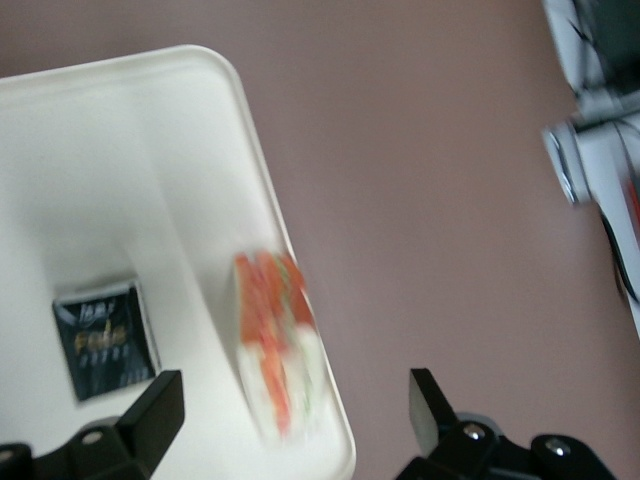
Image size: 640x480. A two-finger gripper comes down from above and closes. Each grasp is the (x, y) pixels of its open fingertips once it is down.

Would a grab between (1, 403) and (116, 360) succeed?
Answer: No

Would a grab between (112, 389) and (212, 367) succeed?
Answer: No

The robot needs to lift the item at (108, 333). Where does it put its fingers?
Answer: [[59, 351], [167, 321]]

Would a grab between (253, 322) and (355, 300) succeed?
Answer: No

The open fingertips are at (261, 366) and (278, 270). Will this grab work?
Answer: No

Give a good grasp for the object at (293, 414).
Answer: [[223, 367], [329, 330]]

